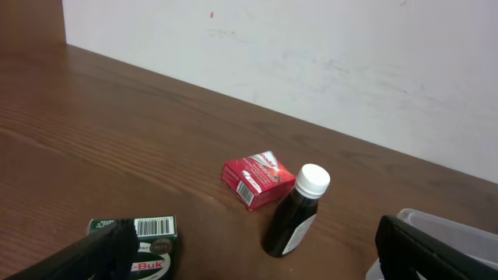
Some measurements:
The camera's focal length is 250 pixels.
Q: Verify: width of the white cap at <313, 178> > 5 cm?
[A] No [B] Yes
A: A
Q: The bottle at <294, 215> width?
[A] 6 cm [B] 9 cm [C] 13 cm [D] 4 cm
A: D
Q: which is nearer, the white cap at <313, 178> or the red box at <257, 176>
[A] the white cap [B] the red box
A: A
